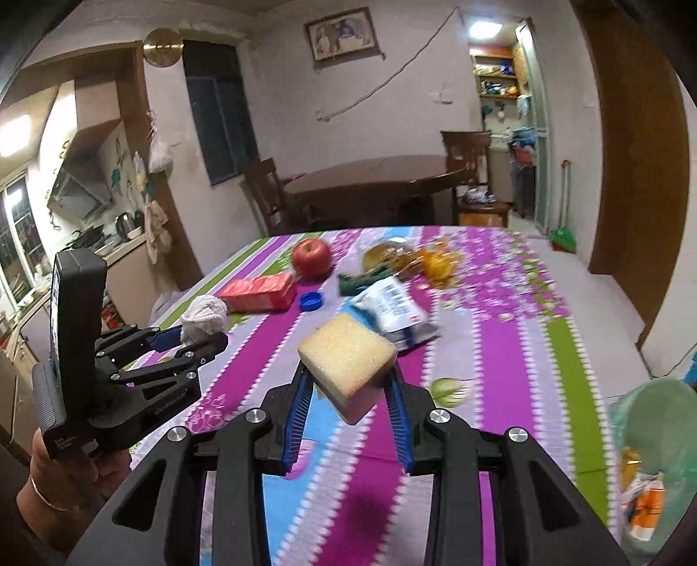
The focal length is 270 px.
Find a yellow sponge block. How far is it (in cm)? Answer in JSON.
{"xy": [346, 357], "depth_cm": 10.1}
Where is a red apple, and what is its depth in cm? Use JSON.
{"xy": [310, 258], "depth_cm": 46.5}
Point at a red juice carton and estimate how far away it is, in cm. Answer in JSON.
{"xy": [259, 290], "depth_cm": 42.7}
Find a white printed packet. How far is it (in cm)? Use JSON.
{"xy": [392, 311], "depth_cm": 31.3}
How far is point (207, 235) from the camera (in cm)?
161.8
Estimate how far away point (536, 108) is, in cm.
152.8
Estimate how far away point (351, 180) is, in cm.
131.2
